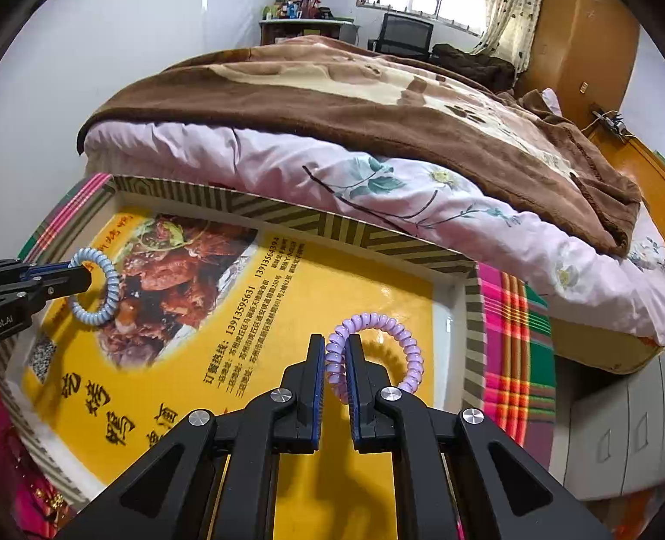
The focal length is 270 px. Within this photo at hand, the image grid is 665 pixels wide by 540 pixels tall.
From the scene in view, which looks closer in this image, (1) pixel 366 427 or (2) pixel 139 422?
(1) pixel 366 427

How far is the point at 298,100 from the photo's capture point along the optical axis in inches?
19.12

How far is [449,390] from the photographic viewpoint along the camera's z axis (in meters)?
0.133

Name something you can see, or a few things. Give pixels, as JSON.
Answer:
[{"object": "purple spiral bracelet", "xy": [395, 328]}]

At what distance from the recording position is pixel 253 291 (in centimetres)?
16.3

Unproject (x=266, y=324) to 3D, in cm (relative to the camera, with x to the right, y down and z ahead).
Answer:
(-3.9, 3.2, 15.1)

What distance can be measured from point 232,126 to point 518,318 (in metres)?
0.500

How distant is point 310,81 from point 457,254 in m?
0.670

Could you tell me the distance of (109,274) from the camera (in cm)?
13.7

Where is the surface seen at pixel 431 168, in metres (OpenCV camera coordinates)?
(0.152, -0.158, 0.370)

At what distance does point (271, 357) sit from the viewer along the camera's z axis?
0.140 meters

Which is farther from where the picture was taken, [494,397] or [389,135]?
[389,135]

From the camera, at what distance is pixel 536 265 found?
1.052ft

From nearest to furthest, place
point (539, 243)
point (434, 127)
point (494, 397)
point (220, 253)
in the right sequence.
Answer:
point (494, 397)
point (220, 253)
point (539, 243)
point (434, 127)

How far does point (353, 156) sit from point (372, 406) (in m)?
0.364

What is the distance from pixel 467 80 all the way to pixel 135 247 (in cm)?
175.2

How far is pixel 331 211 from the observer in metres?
0.370

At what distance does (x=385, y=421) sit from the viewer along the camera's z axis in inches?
2.62
